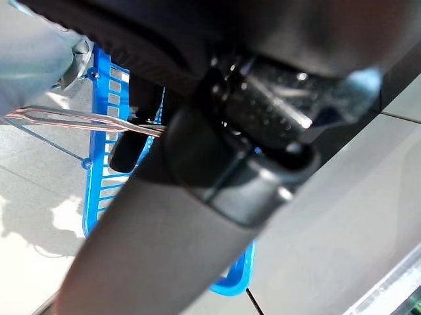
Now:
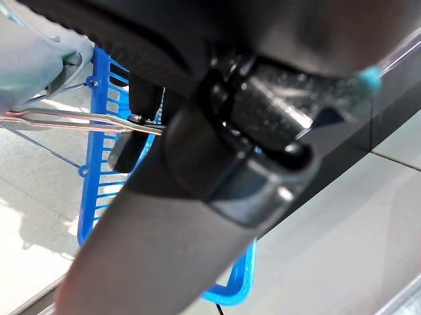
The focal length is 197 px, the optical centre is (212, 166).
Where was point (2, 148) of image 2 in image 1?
[6, 146]
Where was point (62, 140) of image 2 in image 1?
[63, 132]
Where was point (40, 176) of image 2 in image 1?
[48, 170]
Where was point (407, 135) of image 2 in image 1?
[418, 91]
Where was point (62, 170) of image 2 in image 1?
[68, 162]
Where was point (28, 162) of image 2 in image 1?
[34, 157]
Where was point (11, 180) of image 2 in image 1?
[21, 176]
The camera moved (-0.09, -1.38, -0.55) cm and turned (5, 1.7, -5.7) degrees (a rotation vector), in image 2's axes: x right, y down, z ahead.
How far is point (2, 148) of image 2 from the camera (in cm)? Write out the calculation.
Same point in image 1: (6, 146)
Lens distortion: small
Corrected for the turn = (6, 146) rotated by (-5, -1.7, 5.7) degrees = (-2, 142)
Disparity in y = 142 - 148 = -6 px, too small to triangulate
Depth ≈ 39.6 cm
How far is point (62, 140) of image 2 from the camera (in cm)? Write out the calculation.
Same point in image 1: (63, 132)
Lens distortion: small
Corrected for the turn = (63, 132) rotated by (-5, -1.7, 5.7) degrees = (59, 134)
Disparity in y = 134 - 140 = -6 px, too small to triangulate
Depth ≈ 43.0 cm
